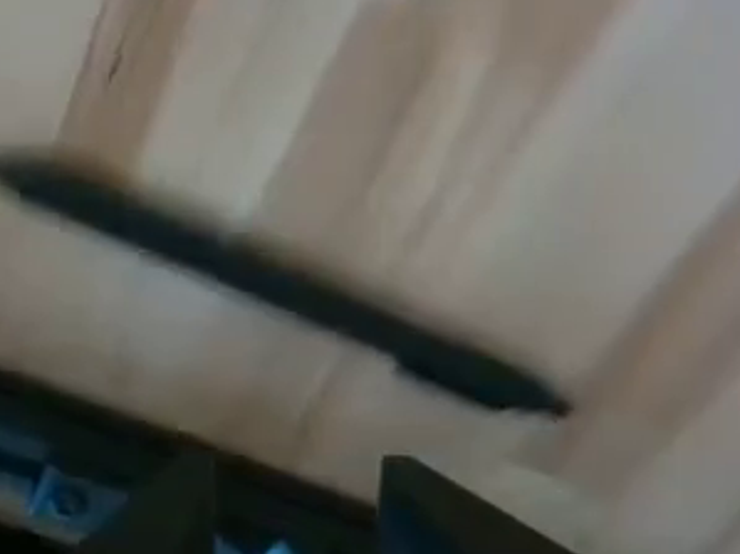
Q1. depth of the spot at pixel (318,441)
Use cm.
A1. Roughly 20.5 centimetres from the viewpoint.

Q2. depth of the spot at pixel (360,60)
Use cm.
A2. Roughly 15.9 centimetres from the viewpoint.

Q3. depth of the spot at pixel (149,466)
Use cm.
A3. Roughly 18.3 centimetres from the viewpoint.

